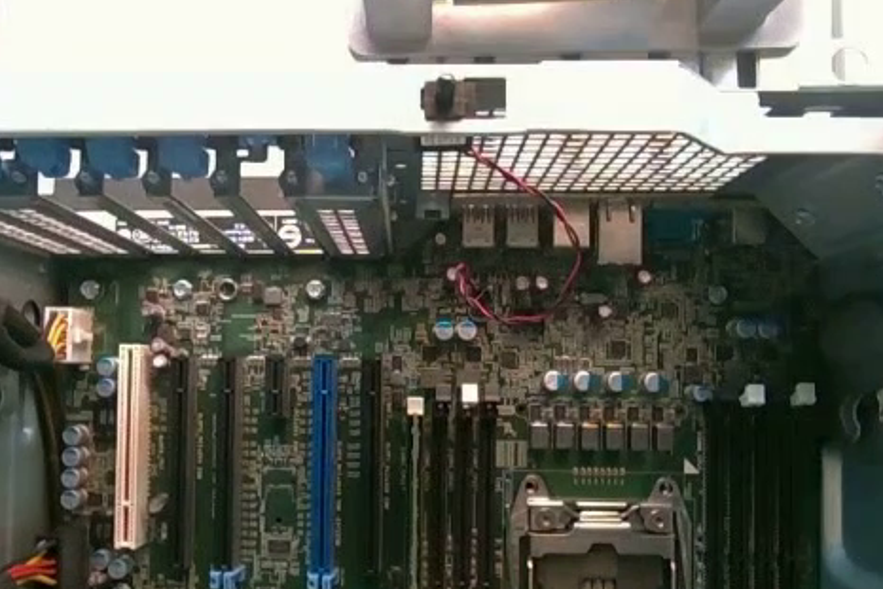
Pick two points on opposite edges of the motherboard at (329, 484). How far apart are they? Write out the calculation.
Real size ≈ 31.6 cm
Edge pixels: (68, 488), (815, 477)
Size in pixels = √((815 - 68)² + (488 - 477)²) = 747 px
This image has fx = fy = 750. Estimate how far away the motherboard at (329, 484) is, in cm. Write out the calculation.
Distance = focal length × real size / size in pixels = 750 × 31.6 / 747 = 31.7 cm
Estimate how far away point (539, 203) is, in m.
0.298
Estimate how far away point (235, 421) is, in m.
0.315
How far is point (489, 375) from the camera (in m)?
0.318
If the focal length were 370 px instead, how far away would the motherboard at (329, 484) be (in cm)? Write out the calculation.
Distance = focal length × real size / size in pixels = 370 × 31.6 / 747 = 15.7 cm
